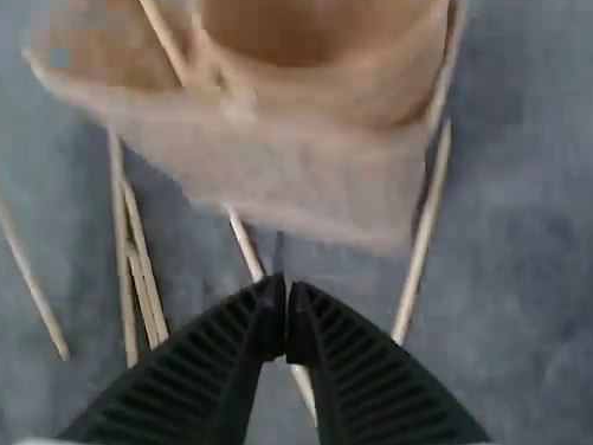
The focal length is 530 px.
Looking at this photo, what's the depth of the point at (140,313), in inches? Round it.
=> 13 in.
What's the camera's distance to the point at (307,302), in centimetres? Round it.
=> 12 cm from the camera.
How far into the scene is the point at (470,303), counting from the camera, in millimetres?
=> I'd estimate 296 mm.
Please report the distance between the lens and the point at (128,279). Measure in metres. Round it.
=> I'd estimate 0.34 m.
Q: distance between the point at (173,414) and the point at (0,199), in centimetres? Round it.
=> It comes to 34 cm.
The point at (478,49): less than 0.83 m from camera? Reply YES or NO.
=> YES
